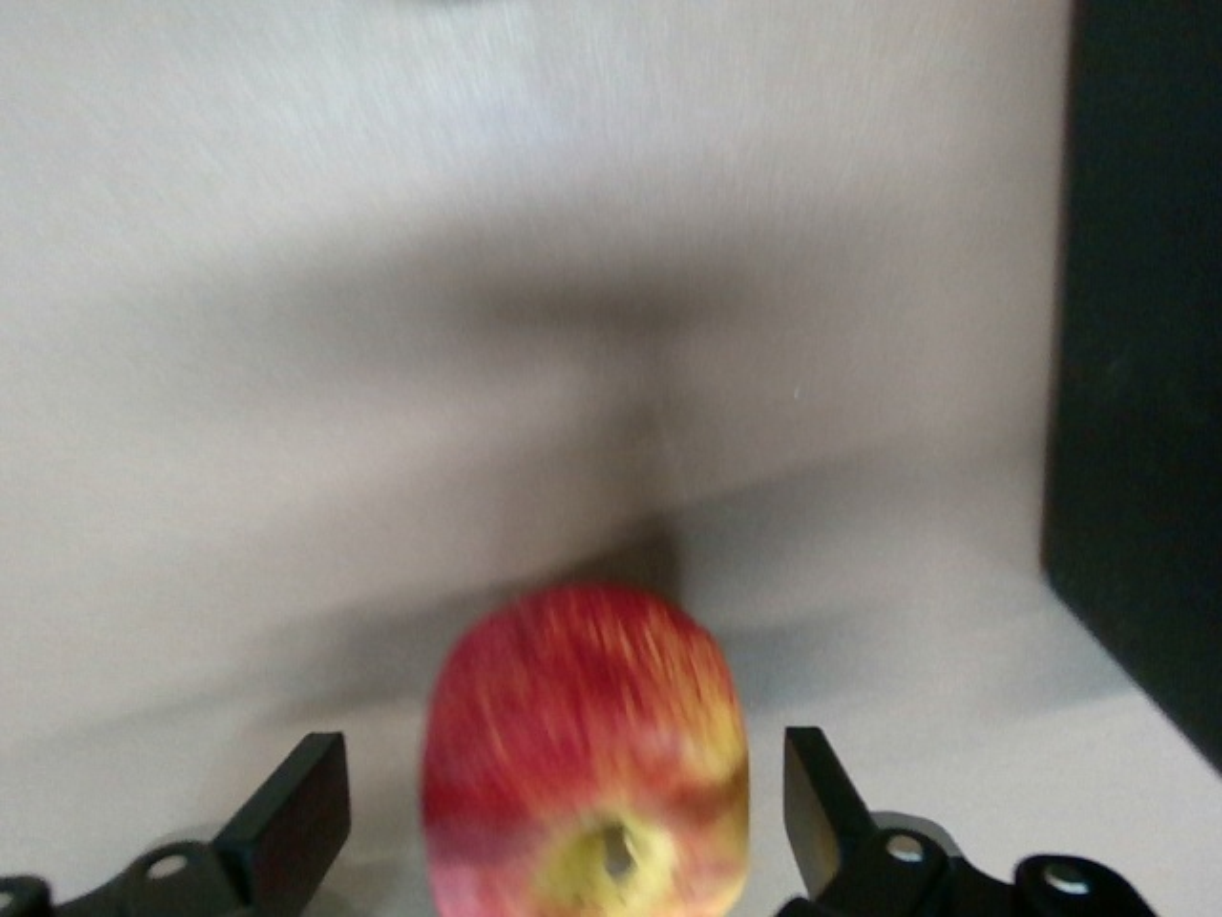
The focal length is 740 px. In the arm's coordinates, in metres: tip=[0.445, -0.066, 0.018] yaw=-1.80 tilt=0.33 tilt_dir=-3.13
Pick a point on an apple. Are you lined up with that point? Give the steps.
Apple: pixel (583, 755)
Spot straight below the gripper: (570, 746)
Error right in the image ≈ 0.002 m
Error up in the image ≈ 0.025 m
Image right, in the arm's axes = (cos(yaw), sin(yaw)) = (cos(-1.80), sin(-1.80)) = (-0.227, -0.974)
Image up, in the arm's axes = (-sin(yaw), cos(yaw)) = (0.974, -0.227)
Move = error right · image right + error up · image up = 0.002 · (-0.227, -0.974) + 0.025 · (0.974, -0.227) = (0.024, -0.008) m
Goal = tip + move = (0.445, -0.066) + (0.024, -0.008) = (0.469, -0.074) m
Distance to move = √(0.024² + (-0.008)²) = 0.025 m
Lined up (within 0.02 m)? 0.025 ≥ 0.02, so no
